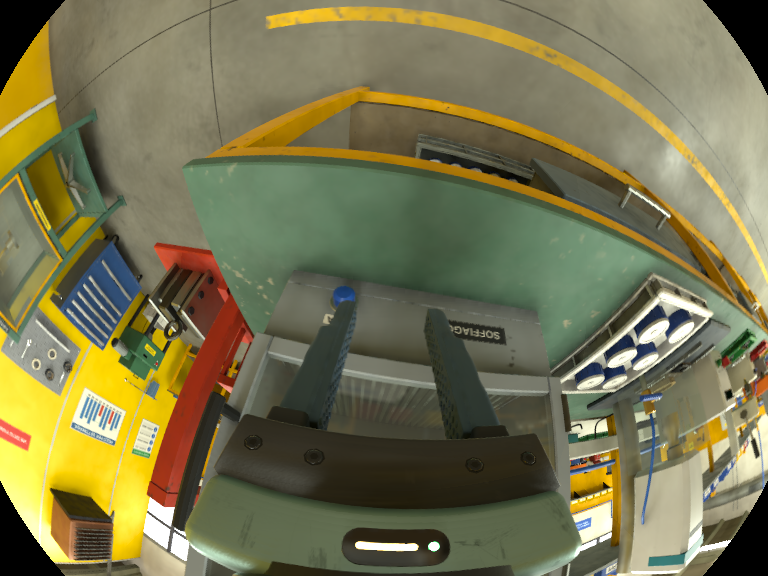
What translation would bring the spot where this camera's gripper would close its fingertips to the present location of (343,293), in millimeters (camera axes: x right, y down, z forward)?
(-44, -13, 82)

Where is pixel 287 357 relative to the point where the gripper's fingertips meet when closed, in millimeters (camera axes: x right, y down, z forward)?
(-86, 40, 37)

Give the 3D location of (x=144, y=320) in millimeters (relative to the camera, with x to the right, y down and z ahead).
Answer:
(-3205, 435, 2397)

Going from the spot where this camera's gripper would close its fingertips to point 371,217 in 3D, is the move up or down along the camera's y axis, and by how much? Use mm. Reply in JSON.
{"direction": "up", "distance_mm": 81}

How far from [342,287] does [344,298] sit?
1.4cm

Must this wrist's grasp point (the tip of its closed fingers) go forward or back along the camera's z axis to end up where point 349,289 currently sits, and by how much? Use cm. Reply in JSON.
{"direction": "forward", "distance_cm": 8.6}

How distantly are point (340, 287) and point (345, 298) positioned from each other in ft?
0.048

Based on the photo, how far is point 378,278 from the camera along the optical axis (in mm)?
281

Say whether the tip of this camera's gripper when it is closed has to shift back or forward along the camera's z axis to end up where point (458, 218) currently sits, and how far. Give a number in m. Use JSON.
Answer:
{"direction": "forward", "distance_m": 0.044}

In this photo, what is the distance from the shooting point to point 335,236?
0.804 ft

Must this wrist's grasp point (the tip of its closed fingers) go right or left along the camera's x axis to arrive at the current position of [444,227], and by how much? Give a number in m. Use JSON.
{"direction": "right", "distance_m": 0.049}

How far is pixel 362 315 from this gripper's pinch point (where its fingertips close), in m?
0.093

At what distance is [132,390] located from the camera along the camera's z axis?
209.6 centimetres

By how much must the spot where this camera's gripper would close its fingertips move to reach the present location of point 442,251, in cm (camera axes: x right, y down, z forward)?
(5.1, -5.3, 7.3)

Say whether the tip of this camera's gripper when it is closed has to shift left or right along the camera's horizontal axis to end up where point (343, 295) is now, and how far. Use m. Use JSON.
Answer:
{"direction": "left", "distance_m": 0.044}

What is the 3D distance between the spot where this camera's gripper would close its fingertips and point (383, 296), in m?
0.108

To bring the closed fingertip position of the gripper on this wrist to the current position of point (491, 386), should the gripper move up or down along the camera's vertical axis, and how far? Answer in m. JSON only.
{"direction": "down", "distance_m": 0.067}

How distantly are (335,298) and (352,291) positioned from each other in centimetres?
1.8

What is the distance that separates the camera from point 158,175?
1.094 meters

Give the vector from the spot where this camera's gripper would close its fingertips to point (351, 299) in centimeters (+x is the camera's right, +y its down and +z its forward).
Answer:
(-3.6, -0.7, 8.2)
